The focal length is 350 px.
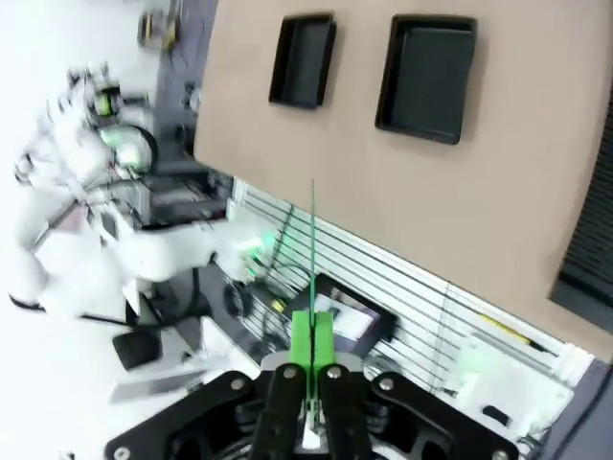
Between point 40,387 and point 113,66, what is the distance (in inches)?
125.04

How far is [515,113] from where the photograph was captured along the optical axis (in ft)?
1.241

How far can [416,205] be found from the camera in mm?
513

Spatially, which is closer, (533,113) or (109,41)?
(533,113)

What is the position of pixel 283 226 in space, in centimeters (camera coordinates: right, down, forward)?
(-6.5, -3.5, 93.3)

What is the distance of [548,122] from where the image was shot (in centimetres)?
34.9

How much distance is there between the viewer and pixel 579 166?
12.95 inches

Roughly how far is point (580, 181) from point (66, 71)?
3.542 metres

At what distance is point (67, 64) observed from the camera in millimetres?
2284

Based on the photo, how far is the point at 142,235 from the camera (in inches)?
29.56

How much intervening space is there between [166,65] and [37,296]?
3.095m

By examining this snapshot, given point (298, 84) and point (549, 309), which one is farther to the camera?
point (298, 84)

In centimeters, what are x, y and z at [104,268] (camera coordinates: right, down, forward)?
(-46.8, 6.8, 69.7)

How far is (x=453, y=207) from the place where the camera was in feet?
1.539

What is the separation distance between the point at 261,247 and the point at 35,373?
3.244 meters

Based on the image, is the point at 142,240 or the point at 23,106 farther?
the point at 23,106

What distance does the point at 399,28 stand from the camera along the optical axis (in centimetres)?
44.7
